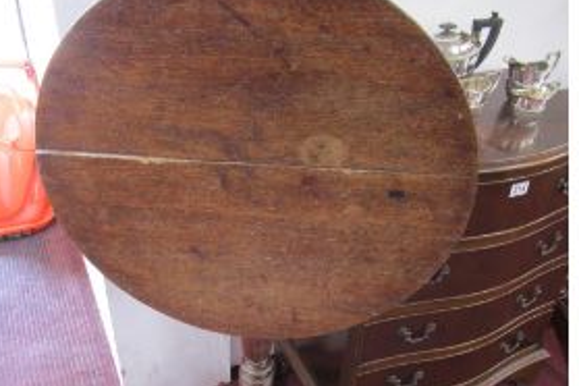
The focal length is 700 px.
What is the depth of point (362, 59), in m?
1.016
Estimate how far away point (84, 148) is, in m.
1.134
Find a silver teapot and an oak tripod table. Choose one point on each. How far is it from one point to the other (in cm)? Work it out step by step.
Silver teapot: pixel (467, 44), depth: about 148.5 cm
Oak tripod table: pixel (258, 164), depth: about 111.7 cm
Gap across the image: about 53.3 cm
Depth gap = 148.5 - 111.7 = 36.8 cm
Straight-line distance = sqrt(gap across the image^2 + depth gap^2) = sqrt(53.3^2 + 36.8^2) = 64.8 cm
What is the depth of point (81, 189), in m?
1.170
